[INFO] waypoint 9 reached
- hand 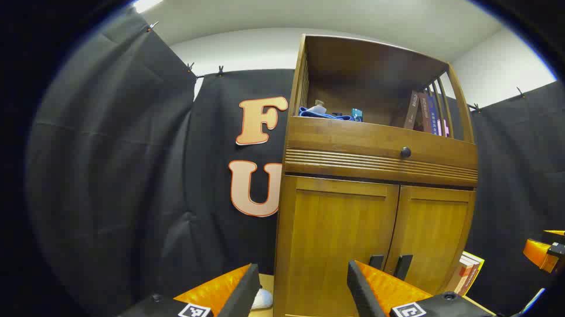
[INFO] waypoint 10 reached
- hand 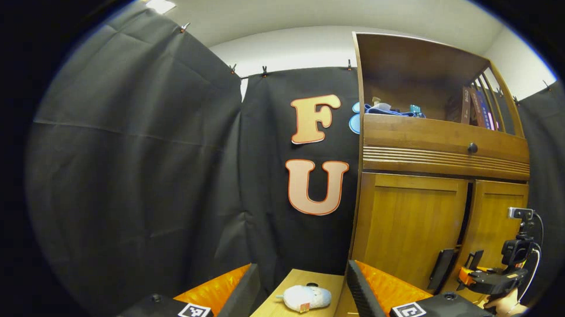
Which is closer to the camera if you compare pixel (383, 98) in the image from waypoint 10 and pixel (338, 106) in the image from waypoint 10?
Looks like pixel (383, 98) in the image from waypoint 10.

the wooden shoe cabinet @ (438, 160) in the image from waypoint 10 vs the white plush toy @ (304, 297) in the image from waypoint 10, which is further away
The white plush toy is deeper.

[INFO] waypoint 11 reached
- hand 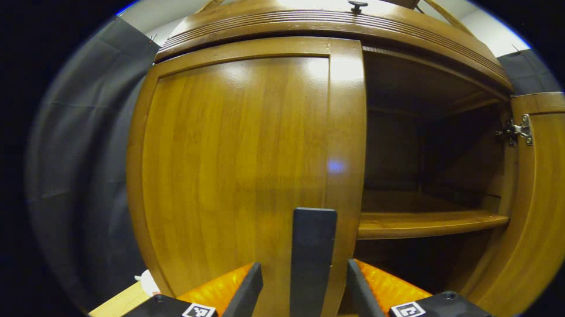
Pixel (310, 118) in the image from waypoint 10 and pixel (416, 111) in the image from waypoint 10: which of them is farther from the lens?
Pixel (310, 118) in the image from waypoint 10 is further.

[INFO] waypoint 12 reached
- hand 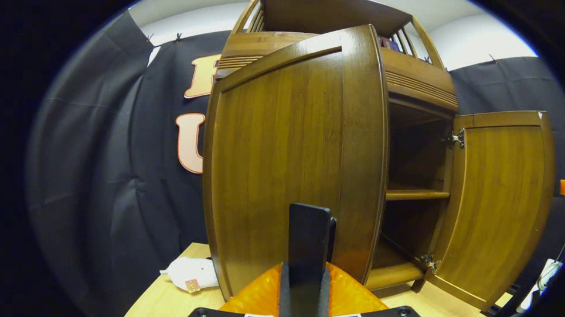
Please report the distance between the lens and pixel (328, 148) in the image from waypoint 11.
Close to 116mm.

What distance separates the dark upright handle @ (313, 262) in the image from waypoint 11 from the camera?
107mm.

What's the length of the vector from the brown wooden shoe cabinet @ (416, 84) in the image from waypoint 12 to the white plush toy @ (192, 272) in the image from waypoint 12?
They're about 802mm apart.

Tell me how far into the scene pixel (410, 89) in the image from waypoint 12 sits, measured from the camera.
Maybe 308mm.

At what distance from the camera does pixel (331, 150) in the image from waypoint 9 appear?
Pixel (331, 150) in the image from waypoint 9 sits about 348mm away.

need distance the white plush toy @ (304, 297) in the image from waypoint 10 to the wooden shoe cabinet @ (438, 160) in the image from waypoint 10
They're about 563mm apart.

